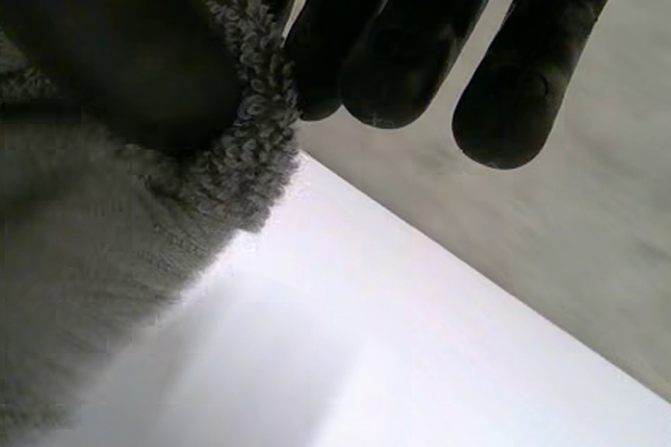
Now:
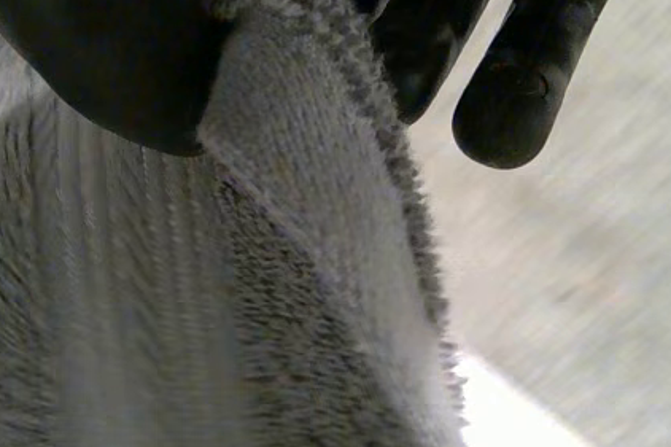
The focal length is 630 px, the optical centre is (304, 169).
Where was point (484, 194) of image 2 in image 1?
[552, 159]
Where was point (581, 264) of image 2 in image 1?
[657, 224]
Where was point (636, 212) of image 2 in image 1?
out of view
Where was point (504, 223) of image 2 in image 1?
[575, 187]
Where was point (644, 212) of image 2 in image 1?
out of view
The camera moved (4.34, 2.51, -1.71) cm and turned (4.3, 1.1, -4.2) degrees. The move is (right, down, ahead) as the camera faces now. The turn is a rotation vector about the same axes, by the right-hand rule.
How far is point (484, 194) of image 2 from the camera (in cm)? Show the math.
Same point in image 1: (552, 159)
Lens distortion: small
Corrected for the turn = (552, 159) rotated by (-4.3, -1.1, 4.2) degrees = (537, 224)
Parallax in x = 537 - 484 = 53 px
Pixels from centre = 537 - 304 = 233 px
Depth = (focal length * move right - pixels from centre * move ahead) / parallax = (630 * 4.34 - 233 * (-1.71)) / 53 = (2734.2 - (-398.43)) / 53 = 3132.63 / 53 = 59.1 cm
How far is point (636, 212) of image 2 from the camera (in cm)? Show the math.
Same point in image 1: out of view, so can't triangulate
Depth by eye: about 54.2 cm
